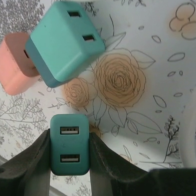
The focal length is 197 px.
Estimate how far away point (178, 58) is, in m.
0.10
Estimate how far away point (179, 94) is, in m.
0.11
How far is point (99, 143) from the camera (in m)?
0.11
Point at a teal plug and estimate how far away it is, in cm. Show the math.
Pixel: (69, 152)
Edge pixels: (69, 113), (70, 175)
Size in the image = sqrt((70 - 69)^2 + (175 - 113)^2) = 62 px
Actual size: about 3.9 cm
Depth = focal length * actual size / size in the image = 197 * 3.9 / 62 = 12.4 cm
